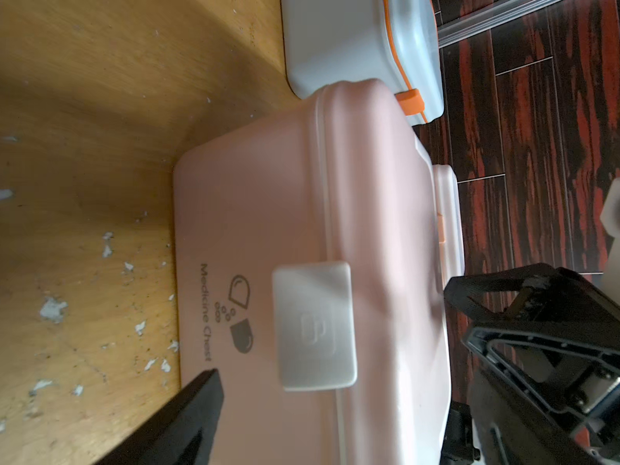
Prompt: Quick one: depth of the spot at pixel 314,24? No need to be exact. Don't use digits.
Response: Twenty-nine centimetres

Prompt: Can you tell how far the spot at pixel 593,333 is from the camera? No need to be exact. Don't use digits.
Response: Twelve centimetres

Prompt: How far would I have to move to get from the spot at pixel 334,189 to the spot at pixel 113,109 in a straight line? No need to be exact. Don't use digits.
Response: Fifteen centimetres

